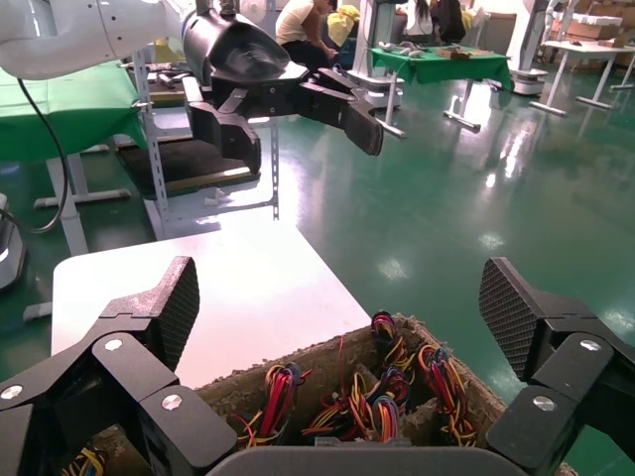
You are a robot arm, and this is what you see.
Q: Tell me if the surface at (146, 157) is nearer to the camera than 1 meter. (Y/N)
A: N
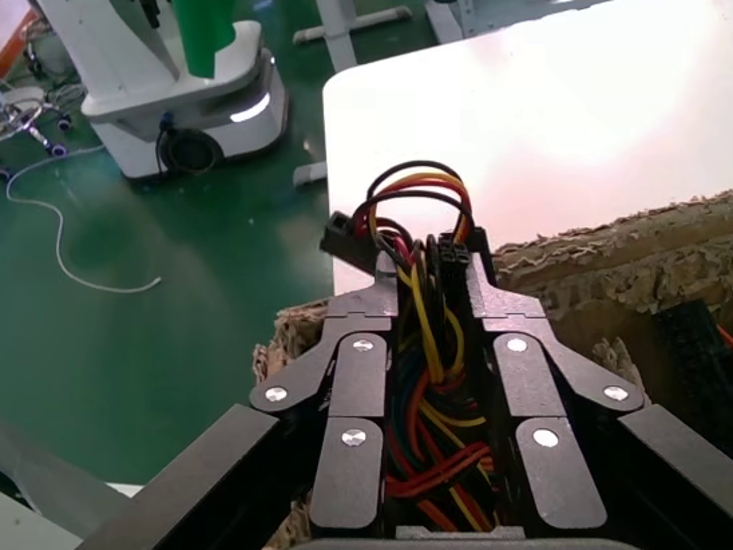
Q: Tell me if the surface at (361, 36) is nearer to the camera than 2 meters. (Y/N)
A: N
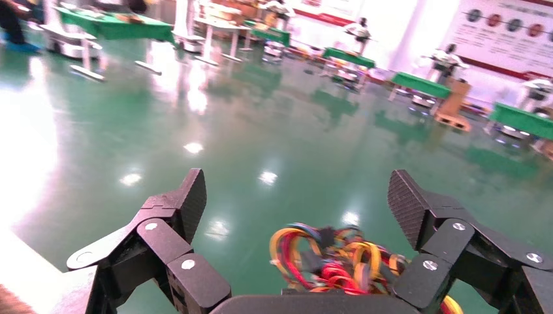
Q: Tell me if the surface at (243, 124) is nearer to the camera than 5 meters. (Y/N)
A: Y
